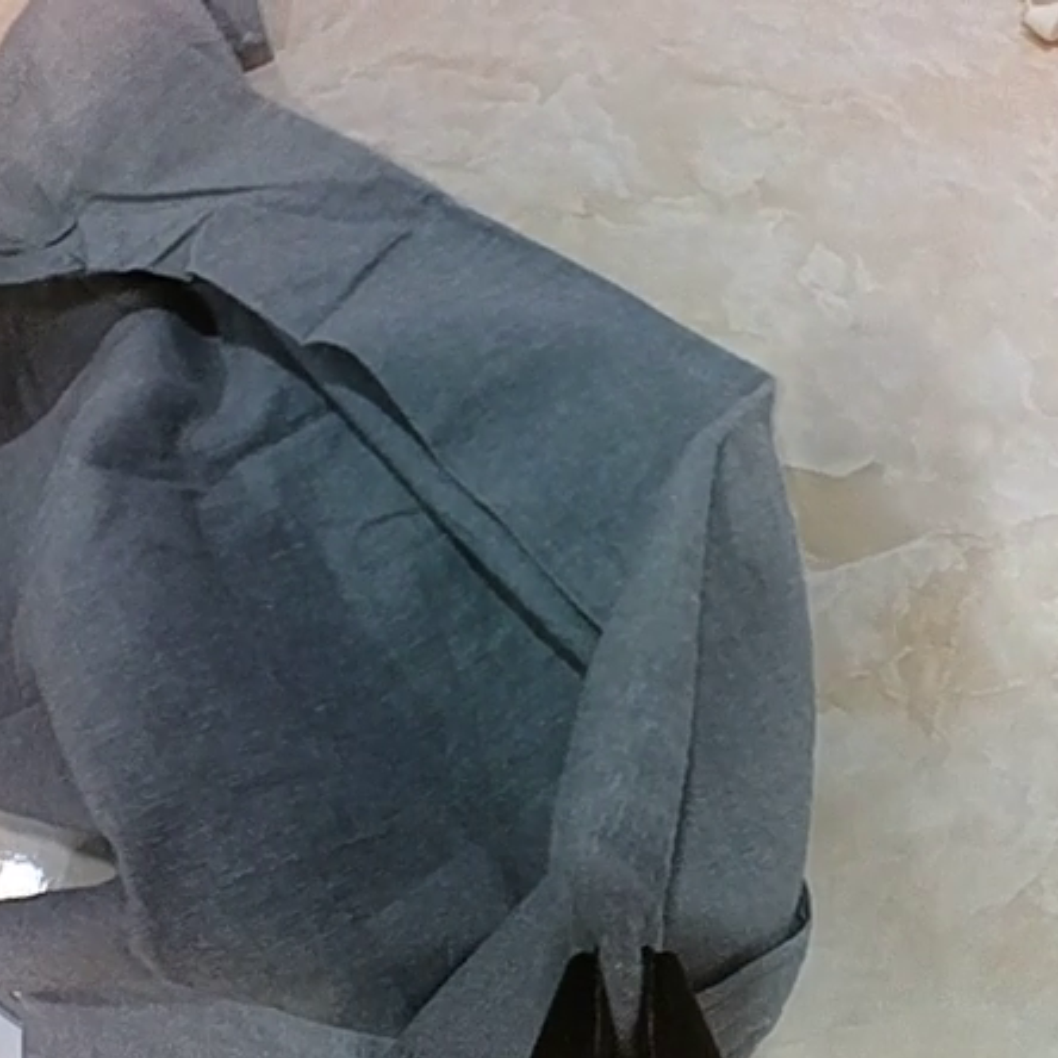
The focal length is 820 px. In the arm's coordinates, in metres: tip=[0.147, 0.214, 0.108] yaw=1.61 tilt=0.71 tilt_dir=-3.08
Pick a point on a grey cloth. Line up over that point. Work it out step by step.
Grey cloth: pixel (320, 549)
Going straight down, the gripper lands at: (631, 896)
Offset right in the image ~ -0.080 m
Offset up in the image ~ 0.088 m
Image right, in the arm's axes = (cos(yaw), sin(yaw)) = (cos(1.61), sin(1.61)) = (-0.039, 0.999)
Image up, in the arm's axes = (-sin(yaw), cos(yaw)) = (-0.999, -0.039)
Move = offset right * image right + offset up * image up = -0.080 * (-0.039, 0.999) + 0.088 * (-0.999, -0.039) = (-0.085, -0.083) m
Target = tip + move = (0.147, 0.214) + (-0.085, -0.083) = (0.062, 0.131) m
Length of the move = sqrt((-0.085)**2 + (-0.083)**2) = 0.119 m
Lined up before moving (within 0.02 m)? 0.119 >= 0.02, so no
